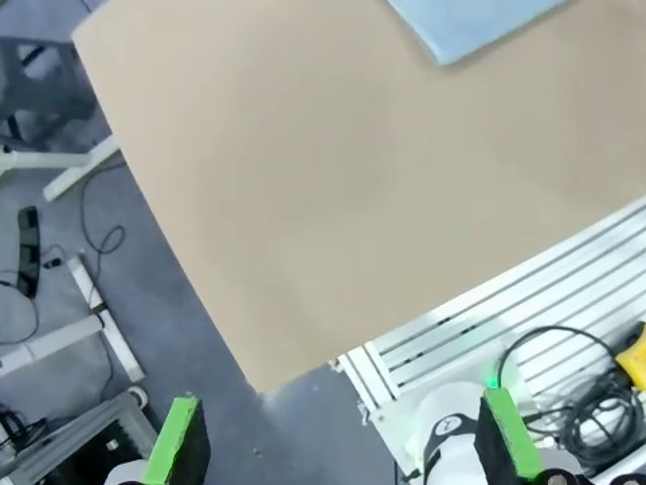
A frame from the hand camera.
- closer: the point at (427, 434) or the point at (36, 34): The point at (427, 434).
- the point at (245, 288) range from camera: 612 mm.
- d(the point at (10, 452), the point at (251, 403)): 1356 mm.
- range to the point at (375, 92): 557 mm.
- the point at (258, 320) vs the point at (10, 452) farther: The point at (10, 452).
- the point at (251, 403) distance from lens: 1612 mm.
- direct distance the point at (36, 34)–the point at (258, 320): 1756 mm.
